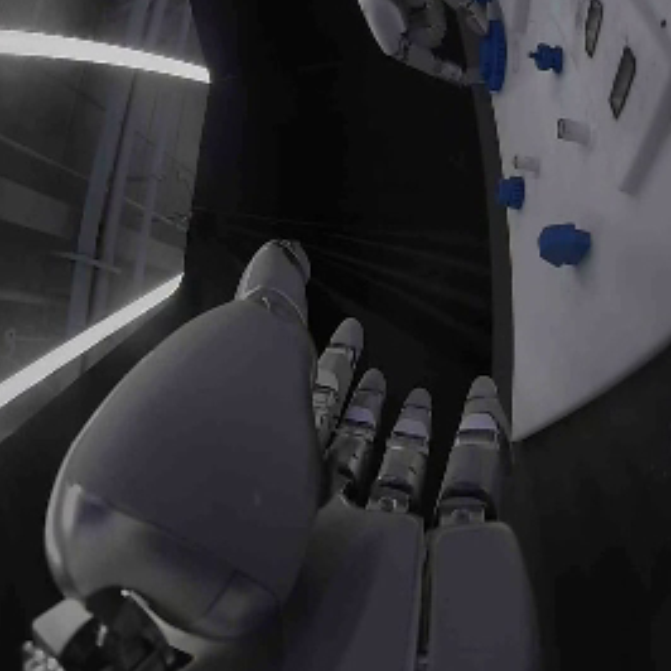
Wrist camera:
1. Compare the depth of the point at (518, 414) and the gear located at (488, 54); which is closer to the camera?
The point at (518, 414) is closest.
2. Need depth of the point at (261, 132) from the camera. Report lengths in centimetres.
136.1 cm from the camera.
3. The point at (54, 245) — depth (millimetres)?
Roughly 1761 mm from the viewpoint.
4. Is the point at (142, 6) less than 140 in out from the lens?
Yes.
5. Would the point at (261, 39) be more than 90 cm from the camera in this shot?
Yes.
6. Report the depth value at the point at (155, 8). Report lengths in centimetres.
222.7 cm.
